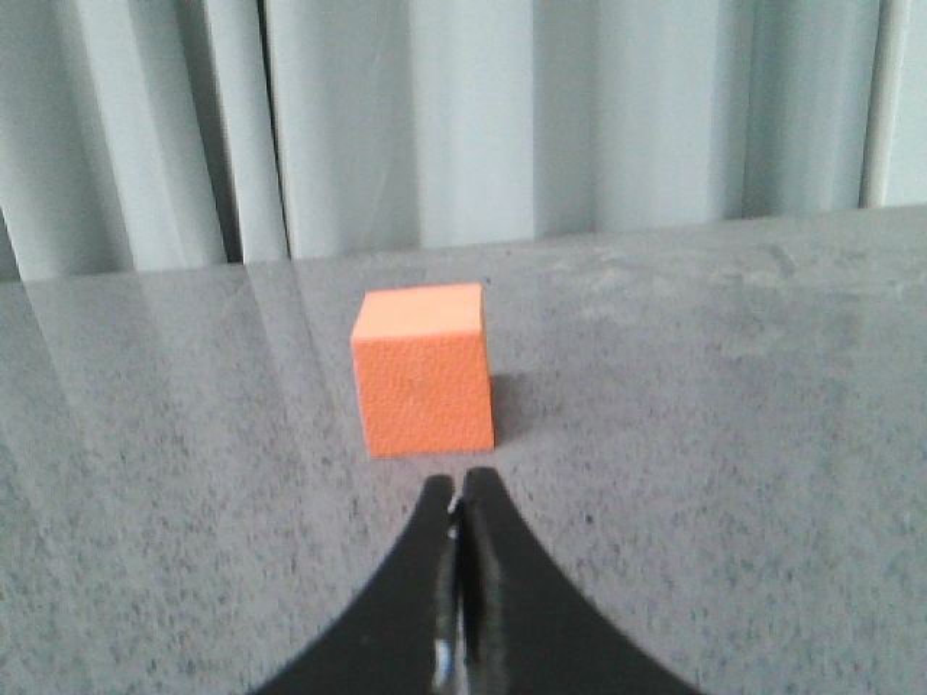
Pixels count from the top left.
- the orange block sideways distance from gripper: left: 2.1 cm
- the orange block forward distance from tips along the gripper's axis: 19.1 cm
